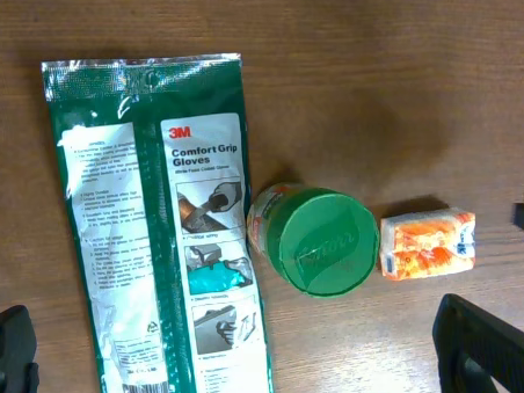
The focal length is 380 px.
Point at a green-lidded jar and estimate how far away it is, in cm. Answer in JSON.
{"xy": [313, 232], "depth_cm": 22.5}
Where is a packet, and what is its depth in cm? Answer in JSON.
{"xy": [148, 114], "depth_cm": 27.2}
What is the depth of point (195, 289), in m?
0.287
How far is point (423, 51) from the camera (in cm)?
31.6
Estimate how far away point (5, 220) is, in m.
0.273
